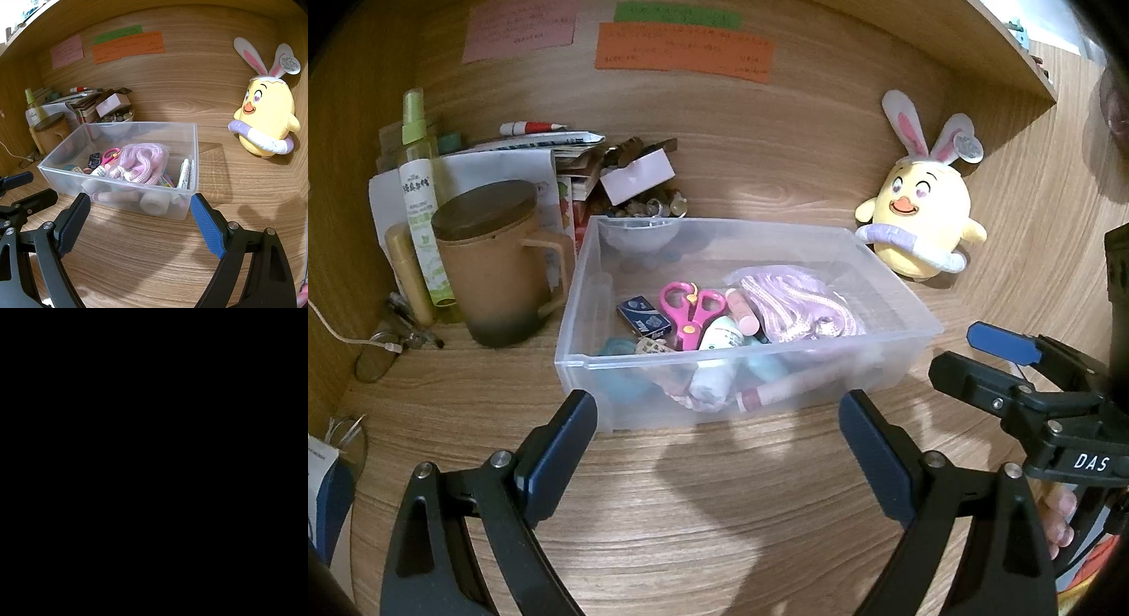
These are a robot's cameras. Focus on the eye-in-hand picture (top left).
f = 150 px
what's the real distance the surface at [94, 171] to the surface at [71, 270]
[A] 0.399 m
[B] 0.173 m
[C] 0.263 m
B
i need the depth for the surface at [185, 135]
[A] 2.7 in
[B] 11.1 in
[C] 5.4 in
B
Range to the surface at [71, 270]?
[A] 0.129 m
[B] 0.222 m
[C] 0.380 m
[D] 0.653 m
A
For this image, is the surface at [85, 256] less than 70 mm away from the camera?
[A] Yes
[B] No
B
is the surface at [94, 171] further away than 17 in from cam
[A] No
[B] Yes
A
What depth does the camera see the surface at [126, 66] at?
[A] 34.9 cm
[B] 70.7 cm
A
